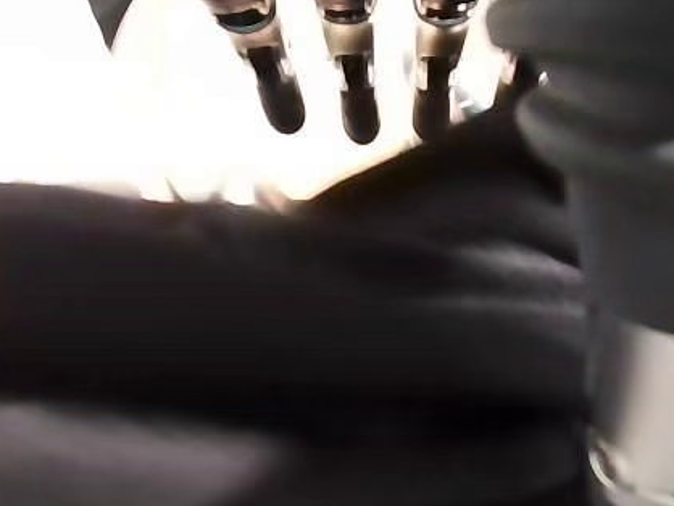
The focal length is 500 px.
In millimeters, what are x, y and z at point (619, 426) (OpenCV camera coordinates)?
(53, 32, 90)

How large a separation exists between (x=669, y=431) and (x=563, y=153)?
0.05m

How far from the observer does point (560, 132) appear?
0.08m

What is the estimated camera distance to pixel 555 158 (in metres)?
0.08

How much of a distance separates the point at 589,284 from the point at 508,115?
69 millimetres

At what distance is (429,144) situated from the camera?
0.454 feet

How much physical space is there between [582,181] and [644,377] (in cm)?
3.4

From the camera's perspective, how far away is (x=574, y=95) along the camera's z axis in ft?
0.24

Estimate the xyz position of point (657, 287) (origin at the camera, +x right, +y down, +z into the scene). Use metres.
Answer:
(0.046, 0.005, 0.070)

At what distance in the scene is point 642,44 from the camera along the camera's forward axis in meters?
0.06

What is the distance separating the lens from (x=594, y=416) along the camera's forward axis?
0.10 m

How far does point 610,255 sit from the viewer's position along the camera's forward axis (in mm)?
76

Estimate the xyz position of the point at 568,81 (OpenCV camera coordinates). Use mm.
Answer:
(34, -25, 73)

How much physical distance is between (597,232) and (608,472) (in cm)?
4.9

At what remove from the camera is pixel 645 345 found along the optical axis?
0.08m

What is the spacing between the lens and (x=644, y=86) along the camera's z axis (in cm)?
6.5

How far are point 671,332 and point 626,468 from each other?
1.30 inches
